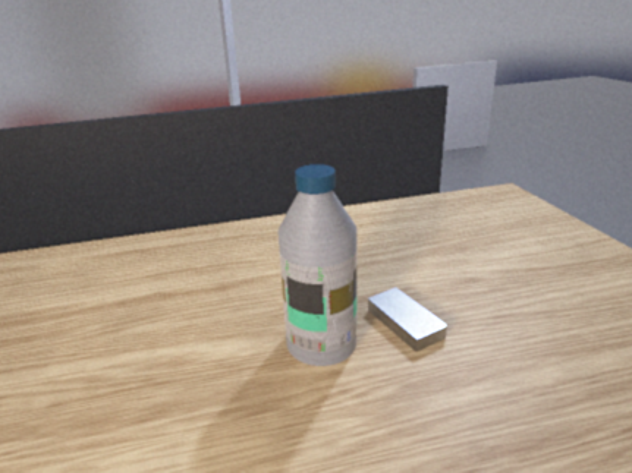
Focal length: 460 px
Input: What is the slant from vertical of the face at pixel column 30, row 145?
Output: Roughly 0 degrees
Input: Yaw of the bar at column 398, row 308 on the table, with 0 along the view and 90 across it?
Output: Roughly 29 degrees
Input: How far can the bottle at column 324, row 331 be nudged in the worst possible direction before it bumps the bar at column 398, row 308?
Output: Roughly 3.0 centimetres
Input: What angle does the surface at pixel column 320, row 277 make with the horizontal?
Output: Roughly 90 degrees
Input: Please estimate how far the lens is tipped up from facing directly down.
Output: Roughly 62 degrees
